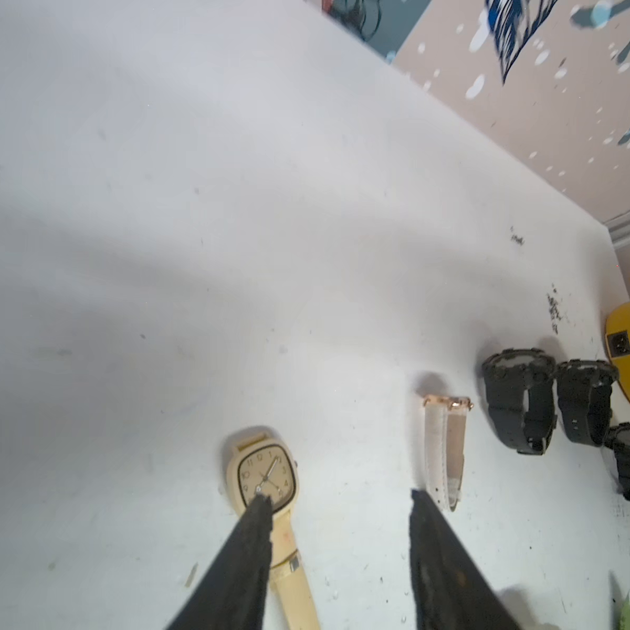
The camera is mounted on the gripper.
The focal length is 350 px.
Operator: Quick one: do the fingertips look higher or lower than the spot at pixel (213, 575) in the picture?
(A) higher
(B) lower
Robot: A
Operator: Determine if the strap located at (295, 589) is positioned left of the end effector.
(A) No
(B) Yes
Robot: B
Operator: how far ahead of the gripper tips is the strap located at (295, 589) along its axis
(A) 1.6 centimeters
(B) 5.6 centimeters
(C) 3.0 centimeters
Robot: C
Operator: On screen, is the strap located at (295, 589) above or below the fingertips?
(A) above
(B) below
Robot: B
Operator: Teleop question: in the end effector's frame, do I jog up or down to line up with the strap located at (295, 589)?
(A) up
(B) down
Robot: B
